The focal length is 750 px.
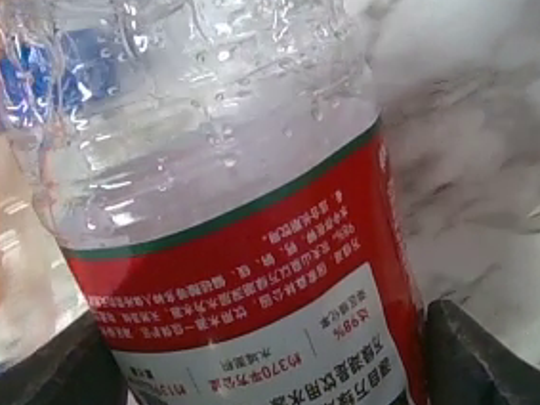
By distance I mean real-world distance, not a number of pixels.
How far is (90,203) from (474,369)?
0.062 m

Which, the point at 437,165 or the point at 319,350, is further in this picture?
the point at 437,165

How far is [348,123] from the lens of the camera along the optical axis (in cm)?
12.1

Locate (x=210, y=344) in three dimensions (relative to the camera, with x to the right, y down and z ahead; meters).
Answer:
(-0.009, 0.022, 0.116)

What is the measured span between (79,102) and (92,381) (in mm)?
42

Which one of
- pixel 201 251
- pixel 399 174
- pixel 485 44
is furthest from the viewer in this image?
pixel 399 174

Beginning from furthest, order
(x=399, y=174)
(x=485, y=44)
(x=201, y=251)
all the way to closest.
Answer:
(x=399, y=174) > (x=485, y=44) > (x=201, y=251)

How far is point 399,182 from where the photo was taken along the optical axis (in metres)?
0.185

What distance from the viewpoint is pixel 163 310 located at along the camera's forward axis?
116mm

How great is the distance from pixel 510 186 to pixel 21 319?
0.176 metres

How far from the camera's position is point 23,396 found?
0.097 metres

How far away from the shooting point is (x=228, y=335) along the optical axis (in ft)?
0.377

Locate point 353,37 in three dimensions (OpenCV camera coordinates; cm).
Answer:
(2.0, -3.9, 17.5)

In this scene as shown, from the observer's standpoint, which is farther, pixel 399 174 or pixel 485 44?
pixel 399 174

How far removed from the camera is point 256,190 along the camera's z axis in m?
0.111

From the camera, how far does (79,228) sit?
0.118m

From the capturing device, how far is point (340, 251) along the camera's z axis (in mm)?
118

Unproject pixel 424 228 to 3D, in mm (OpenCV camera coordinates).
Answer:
(39, 7, 187)

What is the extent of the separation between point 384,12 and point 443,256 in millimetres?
62

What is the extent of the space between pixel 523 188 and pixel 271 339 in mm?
85

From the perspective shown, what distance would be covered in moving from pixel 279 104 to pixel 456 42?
6.7cm

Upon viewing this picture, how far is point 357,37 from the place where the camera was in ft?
0.574

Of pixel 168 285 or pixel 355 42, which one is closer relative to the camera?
pixel 168 285
